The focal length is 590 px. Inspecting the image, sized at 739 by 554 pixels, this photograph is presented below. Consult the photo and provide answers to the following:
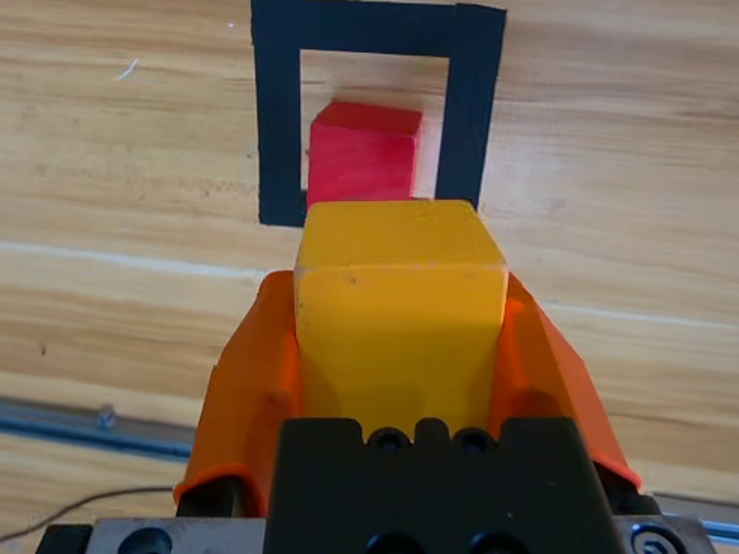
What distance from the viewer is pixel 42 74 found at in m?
0.263

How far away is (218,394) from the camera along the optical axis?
0.337ft

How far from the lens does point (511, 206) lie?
0.863ft

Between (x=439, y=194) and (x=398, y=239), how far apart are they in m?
0.150

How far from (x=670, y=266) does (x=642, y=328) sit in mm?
34

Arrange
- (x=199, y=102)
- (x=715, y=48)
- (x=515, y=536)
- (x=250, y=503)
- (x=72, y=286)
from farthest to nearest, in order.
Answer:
(x=72, y=286), (x=199, y=102), (x=715, y=48), (x=250, y=503), (x=515, y=536)

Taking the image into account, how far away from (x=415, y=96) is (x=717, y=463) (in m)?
0.253

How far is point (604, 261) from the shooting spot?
0.270 metres

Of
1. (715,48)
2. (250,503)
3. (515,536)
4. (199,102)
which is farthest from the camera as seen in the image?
(199,102)

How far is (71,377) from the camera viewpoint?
35.4cm

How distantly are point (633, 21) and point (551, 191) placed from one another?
73mm

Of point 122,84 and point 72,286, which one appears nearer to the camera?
point 122,84

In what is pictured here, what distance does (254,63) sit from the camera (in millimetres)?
248

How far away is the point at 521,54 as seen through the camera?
231 mm

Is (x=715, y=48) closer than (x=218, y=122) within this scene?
Yes

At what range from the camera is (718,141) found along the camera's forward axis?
0.237 metres

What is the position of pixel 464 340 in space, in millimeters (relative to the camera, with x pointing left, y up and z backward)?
(-19, -13, -119)

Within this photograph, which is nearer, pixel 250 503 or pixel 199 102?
pixel 250 503

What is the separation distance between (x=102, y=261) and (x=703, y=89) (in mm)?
292

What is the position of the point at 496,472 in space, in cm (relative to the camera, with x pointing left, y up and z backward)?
(-1.6, -2.5, -7.6)

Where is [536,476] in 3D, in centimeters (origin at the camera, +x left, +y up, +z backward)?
(-2.1, -2.5, -7.5)

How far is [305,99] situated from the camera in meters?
0.252

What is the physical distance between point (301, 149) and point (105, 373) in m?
0.190
